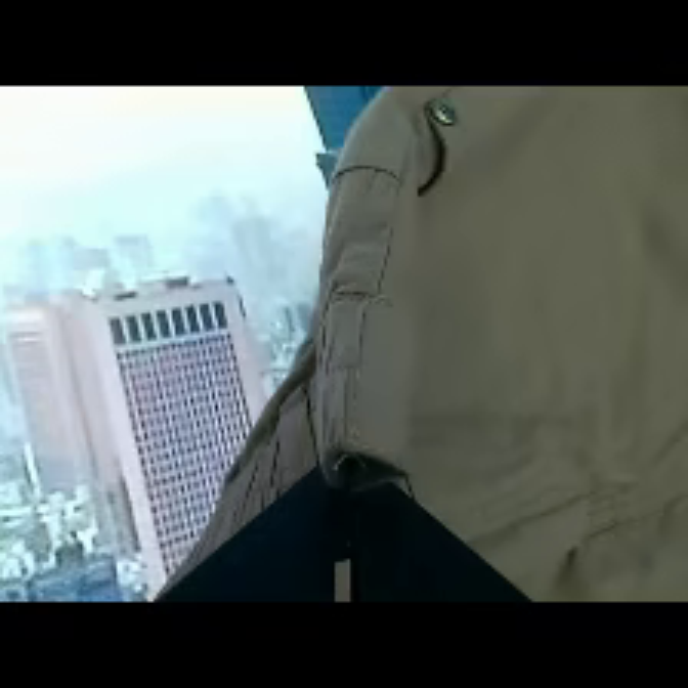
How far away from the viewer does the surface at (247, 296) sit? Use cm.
23

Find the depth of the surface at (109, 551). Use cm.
20

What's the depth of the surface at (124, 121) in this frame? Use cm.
22

